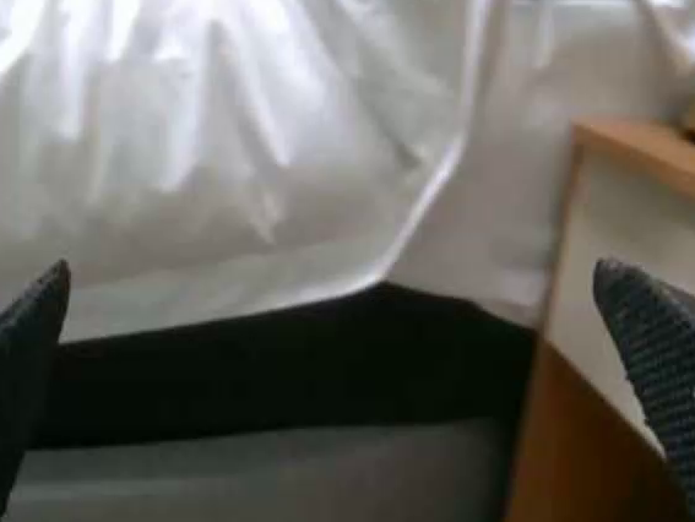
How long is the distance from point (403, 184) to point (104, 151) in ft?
0.734

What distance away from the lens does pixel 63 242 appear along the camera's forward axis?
0.403 m

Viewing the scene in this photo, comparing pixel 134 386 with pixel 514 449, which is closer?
pixel 134 386

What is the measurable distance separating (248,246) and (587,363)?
332mm

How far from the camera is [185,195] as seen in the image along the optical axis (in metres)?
0.421

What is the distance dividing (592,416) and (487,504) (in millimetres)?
142

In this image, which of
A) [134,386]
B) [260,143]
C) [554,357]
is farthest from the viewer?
[554,357]

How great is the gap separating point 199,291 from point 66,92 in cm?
14.3

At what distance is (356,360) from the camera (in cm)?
58.9

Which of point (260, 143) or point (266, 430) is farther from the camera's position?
point (266, 430)

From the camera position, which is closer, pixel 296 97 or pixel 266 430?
pixel 296 97

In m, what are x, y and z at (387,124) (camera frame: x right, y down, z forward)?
(0.029, -0.078, 0.460)

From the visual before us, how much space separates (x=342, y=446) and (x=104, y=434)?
0.232 m

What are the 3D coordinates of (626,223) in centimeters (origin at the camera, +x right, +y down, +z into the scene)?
(23.2, -2.3, 52.9)

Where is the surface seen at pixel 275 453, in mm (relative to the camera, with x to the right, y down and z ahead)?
(-71, 140, 575)

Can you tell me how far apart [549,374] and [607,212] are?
0.495ft

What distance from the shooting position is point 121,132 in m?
0.399

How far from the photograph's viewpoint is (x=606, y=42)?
56.8 centimetres

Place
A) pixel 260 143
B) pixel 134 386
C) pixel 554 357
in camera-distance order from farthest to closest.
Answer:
1. pixel 554 357
2. pixel 134 386
3. pixel 260 143

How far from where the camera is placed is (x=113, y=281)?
1.401 feet

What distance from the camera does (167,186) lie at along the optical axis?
1.362ft

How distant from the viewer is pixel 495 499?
0.729 metres

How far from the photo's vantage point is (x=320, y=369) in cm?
57.5
